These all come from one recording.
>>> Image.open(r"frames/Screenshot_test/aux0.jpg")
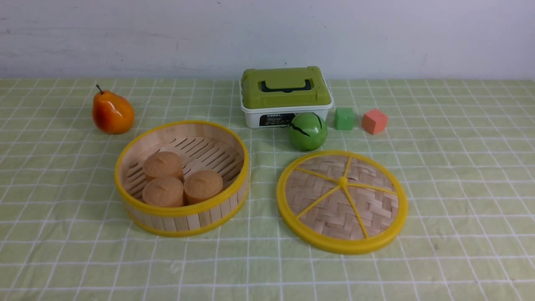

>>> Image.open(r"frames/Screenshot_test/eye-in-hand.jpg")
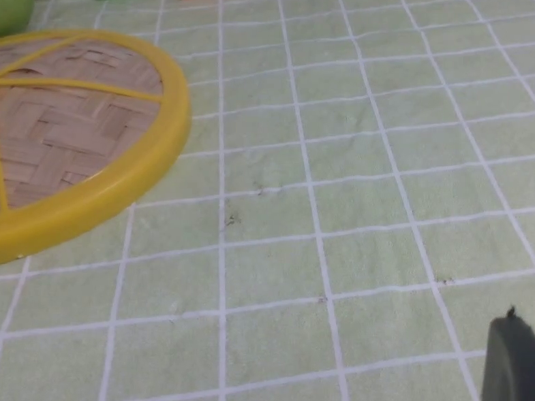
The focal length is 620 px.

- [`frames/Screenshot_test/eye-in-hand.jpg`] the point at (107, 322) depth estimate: 26.3cm
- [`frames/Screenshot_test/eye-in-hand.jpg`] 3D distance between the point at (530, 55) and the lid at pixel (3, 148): 31.1cm
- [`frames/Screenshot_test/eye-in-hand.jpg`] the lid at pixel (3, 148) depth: 33.8cm
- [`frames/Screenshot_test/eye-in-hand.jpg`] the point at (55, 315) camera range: 27.0cm
